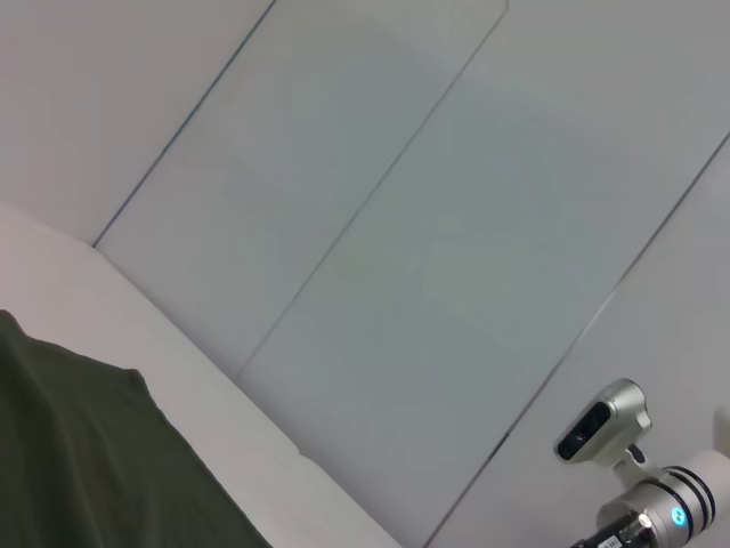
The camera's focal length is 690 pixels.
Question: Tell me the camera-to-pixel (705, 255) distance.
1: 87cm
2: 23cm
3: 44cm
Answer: 1

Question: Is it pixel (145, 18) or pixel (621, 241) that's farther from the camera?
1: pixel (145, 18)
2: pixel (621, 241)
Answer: 1

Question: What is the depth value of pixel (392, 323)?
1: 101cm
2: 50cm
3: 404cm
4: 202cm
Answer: 1

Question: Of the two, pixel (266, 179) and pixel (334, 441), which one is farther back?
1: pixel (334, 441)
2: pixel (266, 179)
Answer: 2

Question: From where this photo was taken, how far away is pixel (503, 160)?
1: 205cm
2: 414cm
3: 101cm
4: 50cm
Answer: 3

